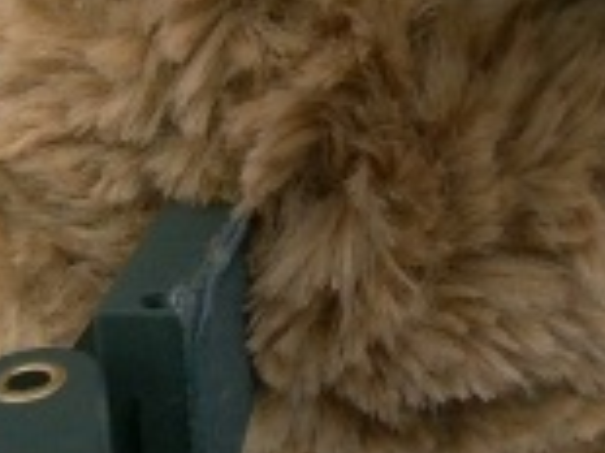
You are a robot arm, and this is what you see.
Q: In this photo, does the point at [528, 333] lie less than 1.5 inches from the point the shot was taken from?
A: No.
Q: In this photo, does the point at [548, 185] lie less than 1.8 inches from the point the shot was taken from?
A: No.
Q: In this photo, does the brown plush toy @ [388, 95] lie less than 8 inches from the point the shot was taken from?
A: Yes.
Q: In this photo, does the point at [247, 384] lie less than 2.2 inches from the point the shot was taken from?
A: No.
Q: In this photo, does the point at [544, 361] lie less than 5.9 inches from the point the shot was taken from?
A: Yes.
Q: In this photo, does the point at [52, 443] lie less than 1 inch from the point the shot was taken from?
A: No.
Q: Any idea how far the brown plush toy @ [388, 95] is from the point at [528, 333]? Use inches. Spell it out.
A: One inch.
